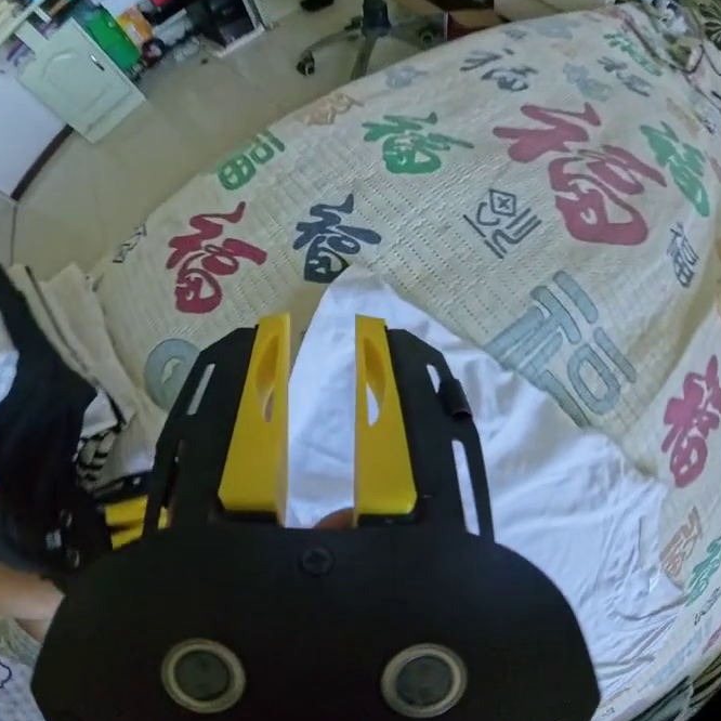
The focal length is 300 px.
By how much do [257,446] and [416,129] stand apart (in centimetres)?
35.3

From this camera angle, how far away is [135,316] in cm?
27.0

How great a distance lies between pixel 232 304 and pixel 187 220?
12.9cm

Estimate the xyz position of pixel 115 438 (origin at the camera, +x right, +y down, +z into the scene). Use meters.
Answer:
(-0.244, 0.088, 0.242)

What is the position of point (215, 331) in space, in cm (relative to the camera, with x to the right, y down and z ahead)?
(-13.2, -2.5, 25.8)

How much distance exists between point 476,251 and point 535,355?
0.100m

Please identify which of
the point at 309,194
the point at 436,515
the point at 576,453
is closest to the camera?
the point at 436,515

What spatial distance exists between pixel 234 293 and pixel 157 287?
0.326ft

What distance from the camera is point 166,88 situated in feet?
3.356

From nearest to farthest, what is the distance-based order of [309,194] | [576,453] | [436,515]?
[436,515]
[576,453]
[309,194]

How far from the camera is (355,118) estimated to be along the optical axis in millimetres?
283

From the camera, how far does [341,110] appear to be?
28.7 cm

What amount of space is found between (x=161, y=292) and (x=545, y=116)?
0.497 m

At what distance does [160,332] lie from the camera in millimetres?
264

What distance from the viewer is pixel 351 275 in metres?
0.252

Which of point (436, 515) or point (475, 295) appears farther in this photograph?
point (475, 295)

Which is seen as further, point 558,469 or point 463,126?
point 463,126

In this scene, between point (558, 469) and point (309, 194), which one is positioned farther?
point (309, 194)

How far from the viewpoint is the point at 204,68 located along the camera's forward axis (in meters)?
1.008

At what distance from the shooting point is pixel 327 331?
0.806 feet

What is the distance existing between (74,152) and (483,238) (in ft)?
7.948

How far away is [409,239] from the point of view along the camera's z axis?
255 mm

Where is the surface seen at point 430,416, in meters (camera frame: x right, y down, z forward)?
(0.019, 0.015, 0.082)
